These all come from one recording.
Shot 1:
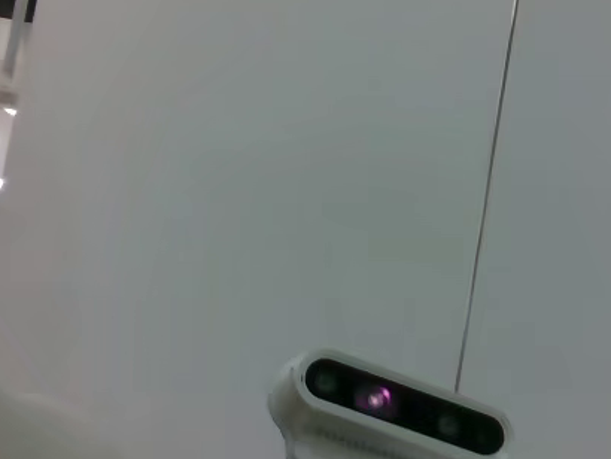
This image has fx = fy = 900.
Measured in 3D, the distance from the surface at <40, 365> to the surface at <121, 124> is 21.3 centimeters.
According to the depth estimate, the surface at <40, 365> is 76.4 centimeters from the camera.
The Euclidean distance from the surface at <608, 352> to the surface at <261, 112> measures 35.5 centimeters.
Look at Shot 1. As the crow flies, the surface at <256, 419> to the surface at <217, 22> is 33.9 centimeters.
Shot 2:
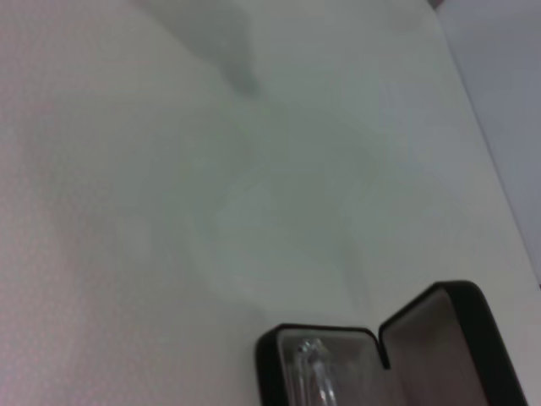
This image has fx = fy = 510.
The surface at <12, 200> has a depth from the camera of 19.3 centimeters.
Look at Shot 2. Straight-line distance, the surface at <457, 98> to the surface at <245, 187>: 37.1 centimeters.
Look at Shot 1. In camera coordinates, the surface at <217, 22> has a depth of 79.6 centimeters.
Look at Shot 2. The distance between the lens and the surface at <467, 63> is 56.0 centimeters.
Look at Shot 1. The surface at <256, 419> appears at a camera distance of 74.1 centimeters.
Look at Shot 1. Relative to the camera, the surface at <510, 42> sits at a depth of 76.8 centimeters.
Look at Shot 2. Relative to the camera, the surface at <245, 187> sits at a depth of 27.7 centimeters.
